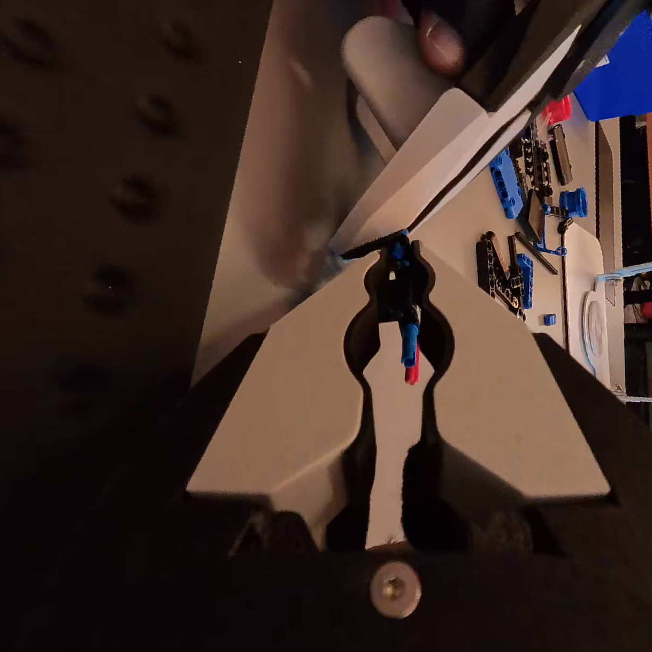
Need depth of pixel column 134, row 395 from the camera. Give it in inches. 4.1 in.
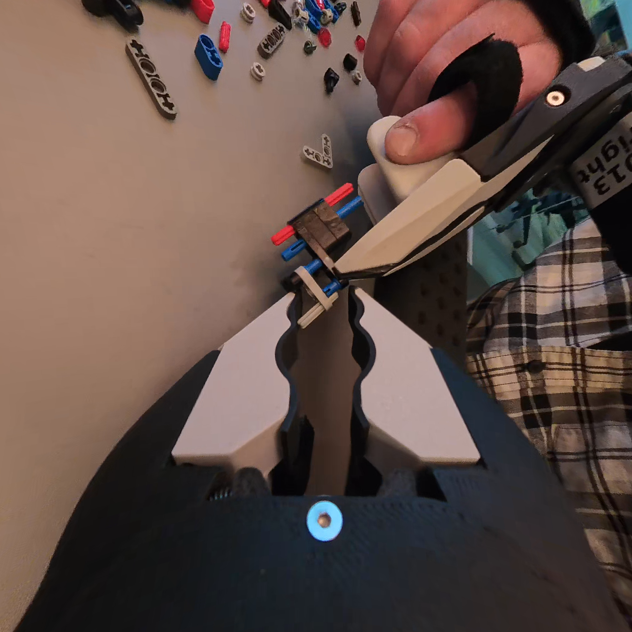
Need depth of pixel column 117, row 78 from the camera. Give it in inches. 4.8 in.
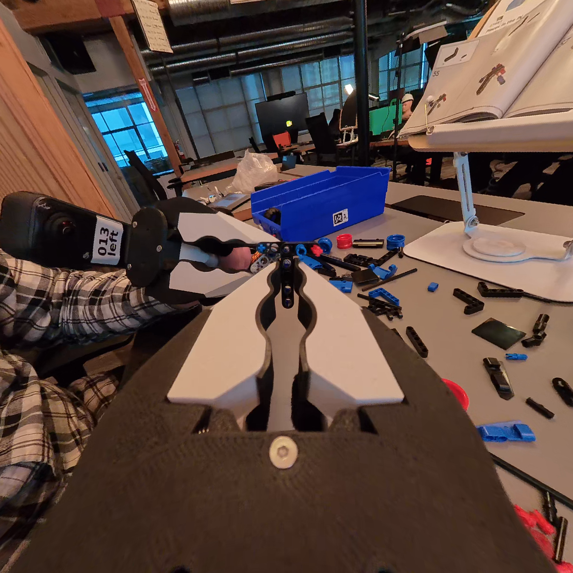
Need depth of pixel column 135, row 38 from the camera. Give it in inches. 155.4 in.
